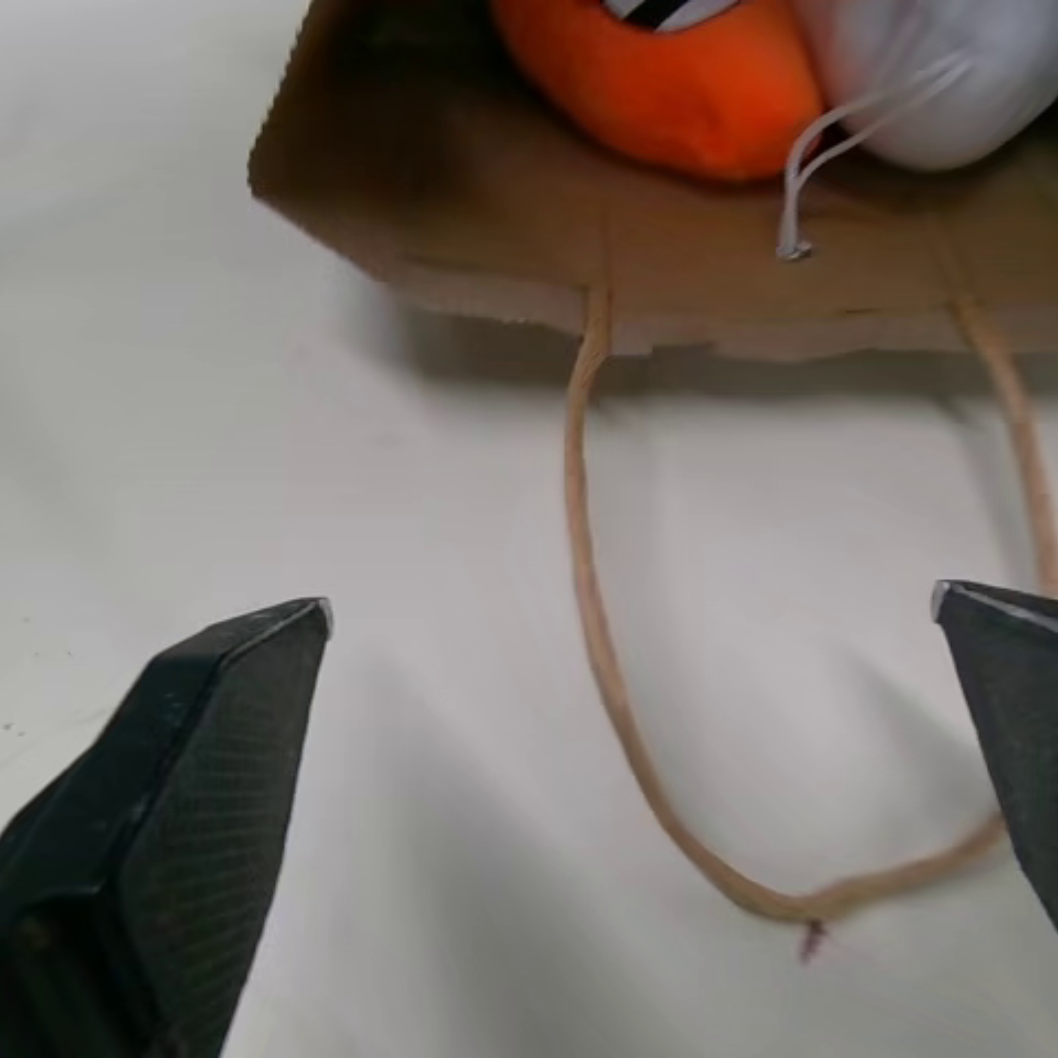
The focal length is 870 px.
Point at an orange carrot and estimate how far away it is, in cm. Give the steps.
Location: (664, 78)
Opposite edges: (541, 92), (823, 92)
Size in pixels = 823 - 541 = 282 px
Real size ~ 6.2 cm
Distance from the camera = focal length * real size / size in pixels = 870 * 6.2 / 282 = 19.1 cm
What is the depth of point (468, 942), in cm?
12.3
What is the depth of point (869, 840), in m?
0.131
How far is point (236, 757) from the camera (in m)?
0.075
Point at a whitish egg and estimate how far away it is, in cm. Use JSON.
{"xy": [951, 69], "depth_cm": 16.9}
